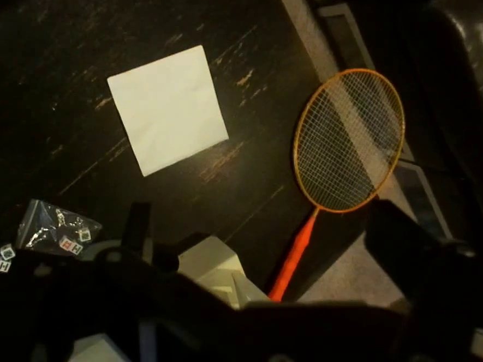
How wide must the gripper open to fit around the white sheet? Approx. 0.168 metres
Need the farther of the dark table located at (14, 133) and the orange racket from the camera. The orange racket
